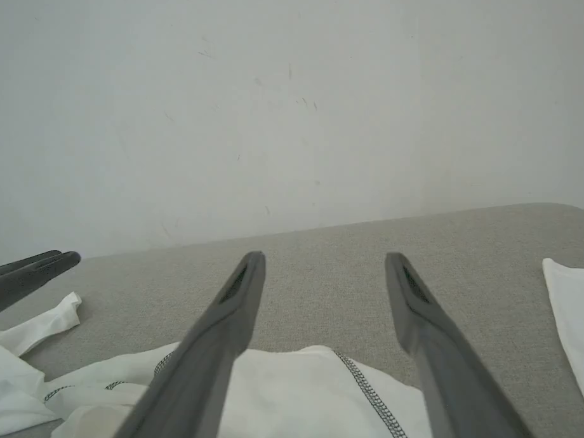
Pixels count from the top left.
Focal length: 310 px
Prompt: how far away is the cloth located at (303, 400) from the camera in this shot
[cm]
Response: Roughly 22.5 cm.

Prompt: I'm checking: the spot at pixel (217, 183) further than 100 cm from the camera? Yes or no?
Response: no

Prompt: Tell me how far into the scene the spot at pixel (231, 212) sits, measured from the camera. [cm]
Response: About 74.7 cm from the camera.

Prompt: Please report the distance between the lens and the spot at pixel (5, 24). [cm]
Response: It's about 64.1 cm away.

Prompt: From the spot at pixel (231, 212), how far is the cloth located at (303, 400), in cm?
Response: Just about 56.2 cm.

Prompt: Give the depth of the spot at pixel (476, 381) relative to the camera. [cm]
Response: I'd estimate 5.6 cm.

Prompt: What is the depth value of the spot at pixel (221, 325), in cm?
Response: Maybe 8.3 cm.

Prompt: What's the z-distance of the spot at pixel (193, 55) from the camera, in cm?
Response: It's 60.4 cm away.

